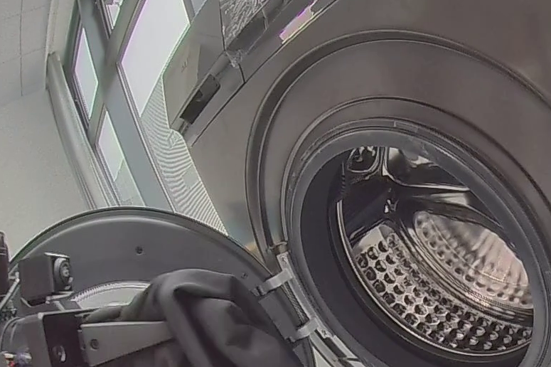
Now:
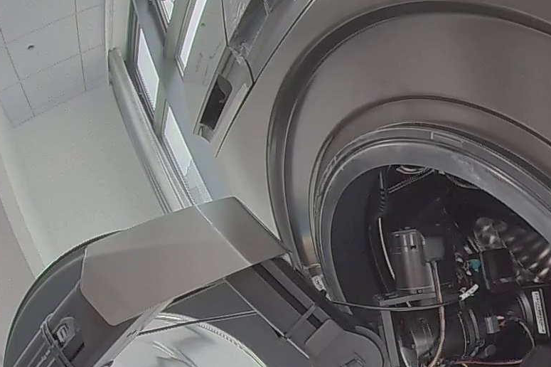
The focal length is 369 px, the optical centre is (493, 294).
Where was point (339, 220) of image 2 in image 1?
[309, 198]
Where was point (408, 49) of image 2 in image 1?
[379, 63]
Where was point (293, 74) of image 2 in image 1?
[281, 77]
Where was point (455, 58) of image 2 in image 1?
[412, 71]
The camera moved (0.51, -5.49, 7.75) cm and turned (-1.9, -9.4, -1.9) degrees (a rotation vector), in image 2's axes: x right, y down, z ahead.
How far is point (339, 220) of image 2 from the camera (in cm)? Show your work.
In image 1: (309, 198)
Lens distortion: too large to triangulate
Depth ≈ 30.7 cm
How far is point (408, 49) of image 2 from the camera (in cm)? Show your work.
In image 1: (379, 63)
Lens distortion: too large to triangulate
Depth ≈ 16.8 cm
